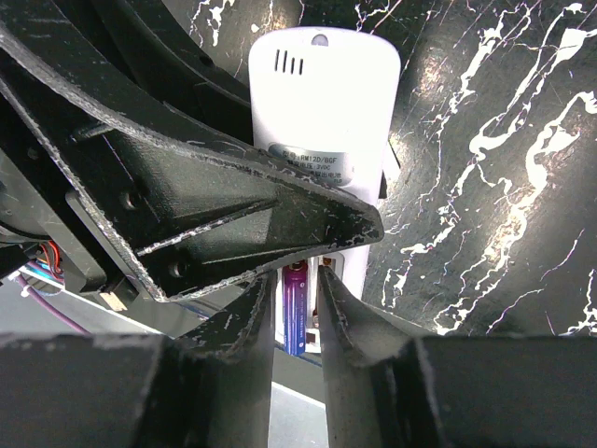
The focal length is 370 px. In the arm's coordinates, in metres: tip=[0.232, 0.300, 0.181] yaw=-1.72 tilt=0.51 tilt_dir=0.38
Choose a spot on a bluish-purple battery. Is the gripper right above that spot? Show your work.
Bluish-purple battery: at (295, 273)
Where the gripper would land: (297, 275)
Gap right in the picture ≈ 0.000 m
Gap up in the picture ≈ 0.002 m
Picture right, in the arm's axes = (cos(yaw), sin(yaw)) = (cos(-1.72), sin(-1.72)) = (-0.149, -0.989)
Picture up, in the arm's axes = (-sin(yaw), cos(yaw)) = (0.989, -0.149)
Move = gap right × picture right + gap up × picture up = 0.000 × (-0.149, -0.989) + 0.002 × (0.989, -0.149) = (0.002, 0.000) m
New position = tip + move = (0.232, 0.300) + (0.002, 0.000) = (0.234, 0.300) m
Distance to move = √(0.002² + 0.000²) = 0.002 m
Lined up (within 0.02 m)? 0.002 < 0.02, so yes
